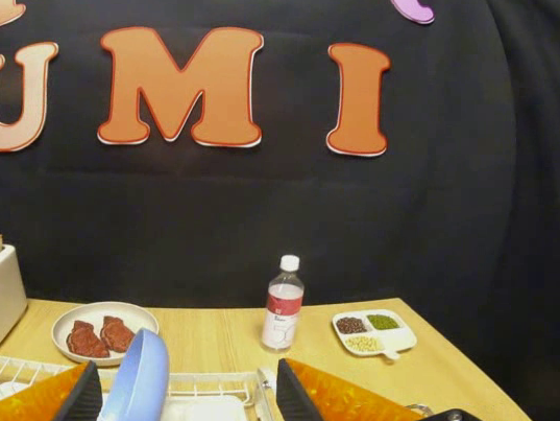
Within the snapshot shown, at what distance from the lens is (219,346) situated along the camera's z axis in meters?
0.558

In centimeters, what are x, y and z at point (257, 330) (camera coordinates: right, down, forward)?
(-3.5, 26.5, 62.6)

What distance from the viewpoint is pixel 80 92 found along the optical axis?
0.615m

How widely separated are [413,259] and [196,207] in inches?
23.12

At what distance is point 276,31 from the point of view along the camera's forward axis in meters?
0.675

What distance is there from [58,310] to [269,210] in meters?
0.528

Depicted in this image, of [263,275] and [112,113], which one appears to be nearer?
[112,113]

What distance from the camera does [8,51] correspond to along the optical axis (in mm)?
543

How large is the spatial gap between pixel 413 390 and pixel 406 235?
1.574 ft

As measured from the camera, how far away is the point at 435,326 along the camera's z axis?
925 mm

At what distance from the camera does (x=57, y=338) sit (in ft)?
1.499

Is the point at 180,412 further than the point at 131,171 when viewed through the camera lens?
No

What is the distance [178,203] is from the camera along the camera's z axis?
717mm

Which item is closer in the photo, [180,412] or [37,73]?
[180,412]

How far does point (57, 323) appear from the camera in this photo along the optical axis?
48.8cm

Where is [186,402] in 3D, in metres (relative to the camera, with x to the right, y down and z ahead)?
(-0.112, 0.305, 0.389)

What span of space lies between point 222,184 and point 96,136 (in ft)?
0.999

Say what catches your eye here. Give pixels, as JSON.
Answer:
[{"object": "water bottle", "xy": [282, 303]}, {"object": "light blue plate", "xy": [130, 412]}]
